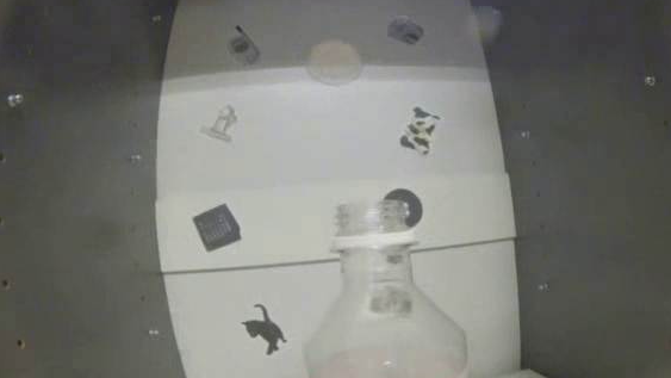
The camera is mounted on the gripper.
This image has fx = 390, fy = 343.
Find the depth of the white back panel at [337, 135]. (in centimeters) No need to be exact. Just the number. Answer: 40
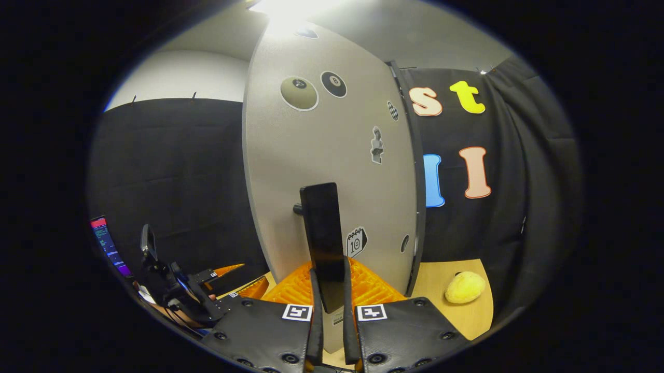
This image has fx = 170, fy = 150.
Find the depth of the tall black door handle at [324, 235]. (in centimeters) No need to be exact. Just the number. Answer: 11
